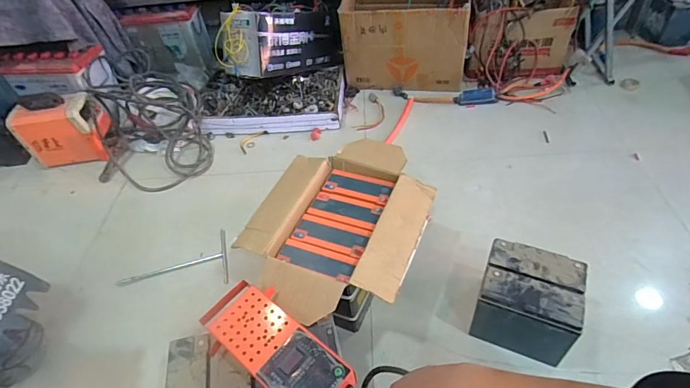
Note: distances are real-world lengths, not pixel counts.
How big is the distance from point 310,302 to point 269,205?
0.264m

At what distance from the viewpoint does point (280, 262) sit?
0.823m

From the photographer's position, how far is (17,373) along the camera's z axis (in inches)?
31.51

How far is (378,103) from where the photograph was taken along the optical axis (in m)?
1.476

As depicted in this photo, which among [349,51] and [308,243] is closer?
[308,243]

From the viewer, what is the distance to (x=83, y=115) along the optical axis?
50.63 inches

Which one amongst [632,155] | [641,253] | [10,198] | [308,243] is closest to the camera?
[308,243]

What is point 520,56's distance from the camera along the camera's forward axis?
4.539 ft

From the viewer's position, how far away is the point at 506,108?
1406mm

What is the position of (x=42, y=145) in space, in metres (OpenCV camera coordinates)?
(-0.985, -0.159, 1.317)

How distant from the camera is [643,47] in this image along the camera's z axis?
144.9cm

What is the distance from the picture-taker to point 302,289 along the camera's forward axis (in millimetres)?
790

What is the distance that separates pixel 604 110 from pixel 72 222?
1.695m

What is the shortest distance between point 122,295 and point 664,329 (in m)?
1.258

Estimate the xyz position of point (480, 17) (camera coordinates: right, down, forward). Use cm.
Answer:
(45.8, -59.7, 136.5)

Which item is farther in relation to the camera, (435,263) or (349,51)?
(349,51)

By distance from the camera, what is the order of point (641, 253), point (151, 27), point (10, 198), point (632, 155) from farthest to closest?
point (151, 27), point (10, 198), point (632, 155), point (641, 253)

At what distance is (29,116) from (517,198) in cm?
152.2

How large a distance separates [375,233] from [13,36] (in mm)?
1341

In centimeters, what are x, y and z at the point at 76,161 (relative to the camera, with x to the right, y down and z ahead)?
(-92.9, -11.3, 139.7)

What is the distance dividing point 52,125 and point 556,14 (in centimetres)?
166.2

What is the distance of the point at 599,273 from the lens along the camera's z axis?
0.936 meters
